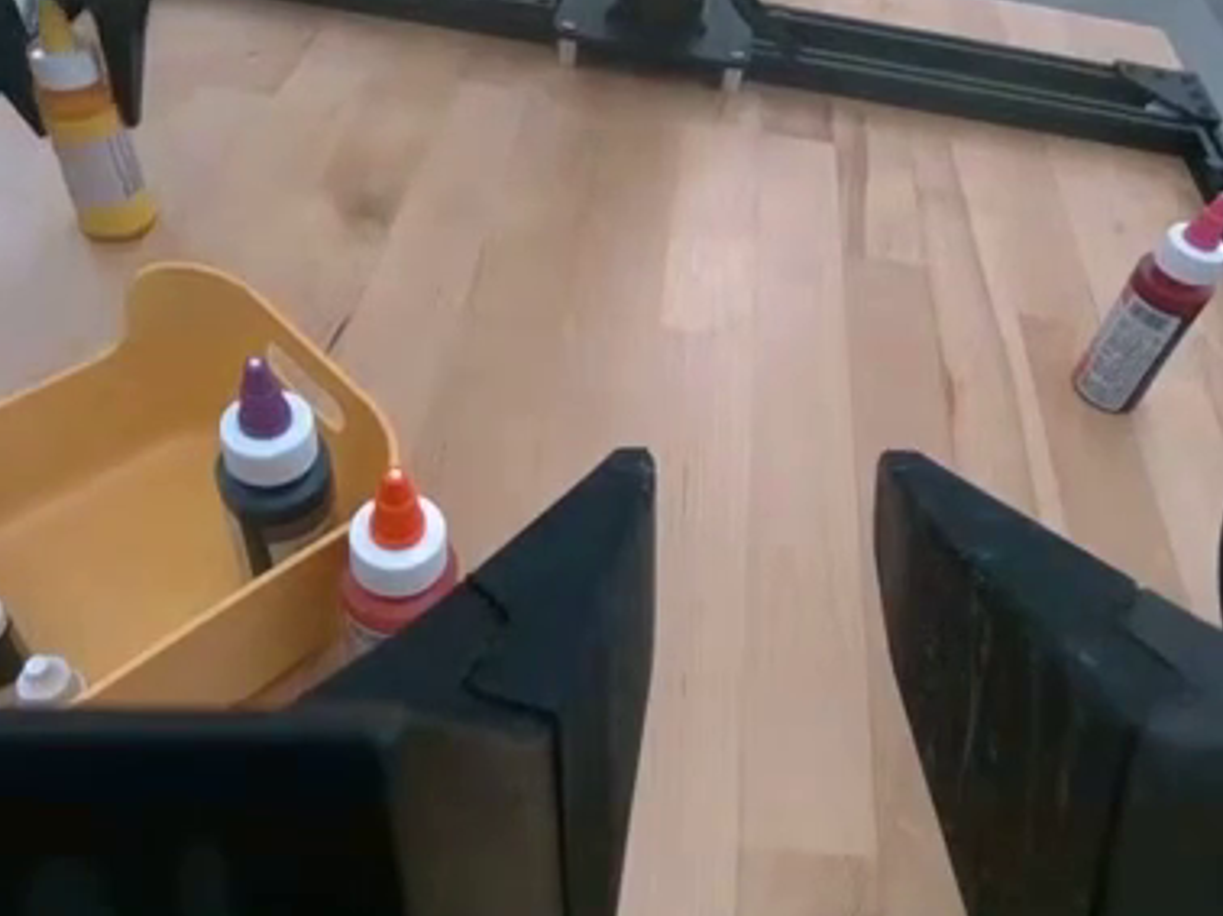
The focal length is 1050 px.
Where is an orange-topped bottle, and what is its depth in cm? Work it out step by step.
Location: (406, 561)
Endpoints: (351, 563), (454, 563)
Size in pixels = 454 - 351 = 103 px
True size ≈ 2.8 cm
Distance from the camera = focal length × true size / size in pixels = 1050 × 2.8 / 103 = 28.5 cm
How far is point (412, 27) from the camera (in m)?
0.68
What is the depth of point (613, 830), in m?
0.08
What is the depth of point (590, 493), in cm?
9.4
